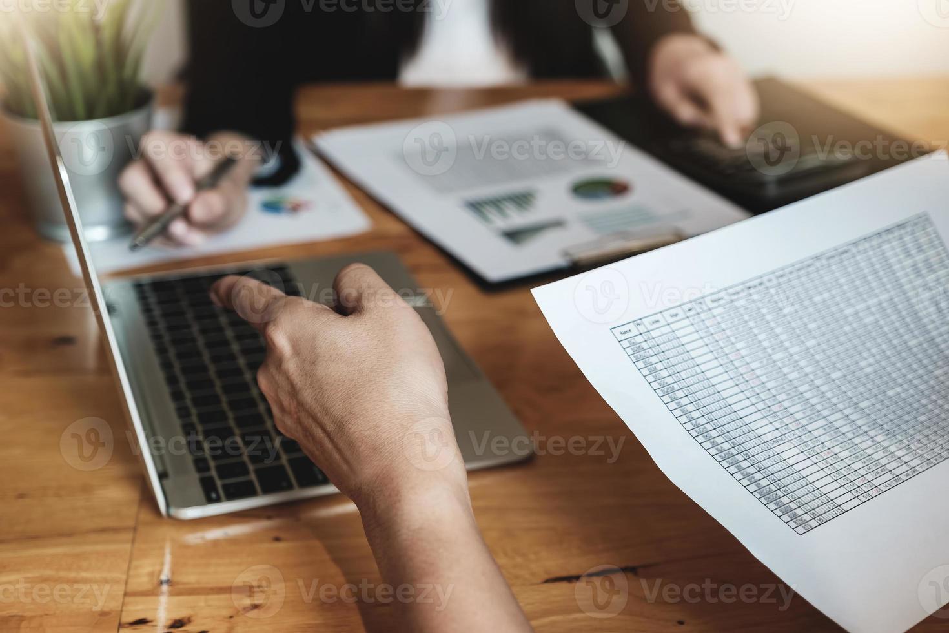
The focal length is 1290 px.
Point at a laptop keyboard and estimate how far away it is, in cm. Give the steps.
Pixel: (222, 387)
Edges: (179, 279), (264, 493)
Size in pixels = √((264 - 179)² + (493 - 279)²) = 230 px
Real size ≈ 14.2 cm
Depth = focal length · real size / size in pixels = 1290 · 14.2 / 230 = 79.6 cm
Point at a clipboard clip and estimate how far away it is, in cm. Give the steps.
Pixel: (621, 246)
Edges: (565, 256), (682, 232)
Size in pixels = √((682 - 565)² + (256 - 232)²) = 119 px
Real size ≈ 8.3 cm
Depth = focal length · real size / size in pixels = 1290 · 8.3 / 119 = 90.0 cm
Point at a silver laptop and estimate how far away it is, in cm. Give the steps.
Pixel: (218, 377)
Edges: (97, 316), (518, 460)
Size in pixels = √((518 - 97)² + (460 - 316)²) = 445 px
Real size ≈ 27.2 cm
Depth = focal length · real size / size in pixels = 1290 · 27.2 / 445 = 78.8 cm
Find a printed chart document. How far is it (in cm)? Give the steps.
Pixel: (519, 183)
Edges: (322, 153), (743, 214)
Size in pixels = √((743 - 322)² + (214 - 153)²) = 425 px
Real size ≈ 34.6 cm
Depth = focal length · real size / size in pixels = 1290 · 34.6 / 425 = 105.0 cm
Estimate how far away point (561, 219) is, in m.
0.998
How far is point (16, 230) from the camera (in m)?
0.961
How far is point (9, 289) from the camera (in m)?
0.896
